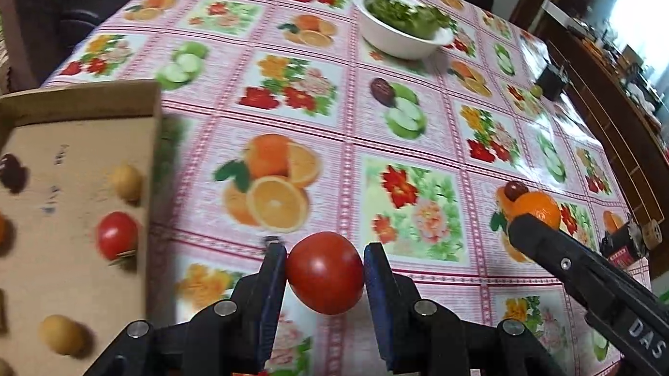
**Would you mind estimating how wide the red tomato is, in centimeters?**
3.1 centimetres

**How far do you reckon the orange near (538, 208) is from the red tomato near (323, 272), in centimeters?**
12.1 centimetres

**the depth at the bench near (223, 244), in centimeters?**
18.8 centimetres

